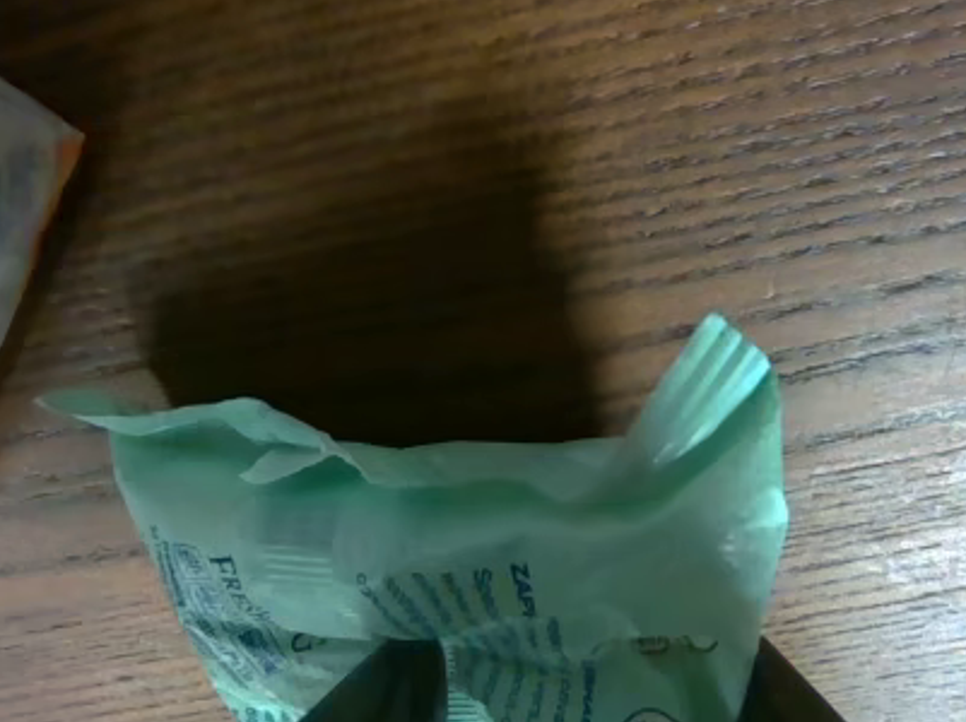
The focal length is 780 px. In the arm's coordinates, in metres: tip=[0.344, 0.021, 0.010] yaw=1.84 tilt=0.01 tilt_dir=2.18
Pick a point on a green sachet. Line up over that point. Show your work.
Green sachet: at (572, 554)
Spot straight below the gripper: (555, 679)
Offset right in the picture ~ 0.001 m
Offset up in the picture ~ 0.023 m
Picture right, in the arm's axes = (cos(yaw), sin(yaw)) = (cos(1.84), sin(1.84)) = (-0.266, 0.964)
Picture up, in the arm's axes = (-sin(yaw), cos(yaw)) = (-0.964, -0.266)
Move = offset right * picture right + offset up * picture up = 0.001 * (-0.266, 0.964) + 0.023 * (-0.964, -0.266) = (-0.022, -0.005) m
Target = tip + move = (0.344, 0.021) + (-0.022, -0.005) = (0.322, 0.016) m
Distance to move = sqrt((-0.022)**2 + (-0.005)**2) = 0.023 m
Lined up already (within 0.02 m)? 0.023 >= 0.02, so no
